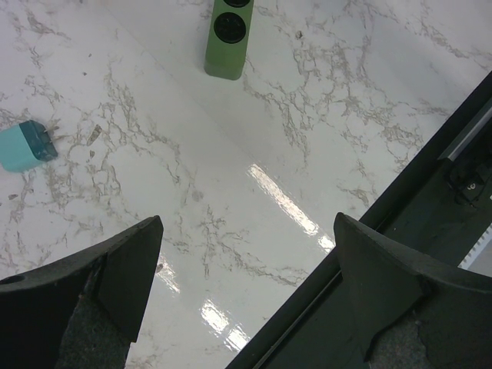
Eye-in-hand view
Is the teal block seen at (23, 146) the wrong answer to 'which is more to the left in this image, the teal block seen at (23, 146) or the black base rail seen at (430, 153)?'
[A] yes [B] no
B
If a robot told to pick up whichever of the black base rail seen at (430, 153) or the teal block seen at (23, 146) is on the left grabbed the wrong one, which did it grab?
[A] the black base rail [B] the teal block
A
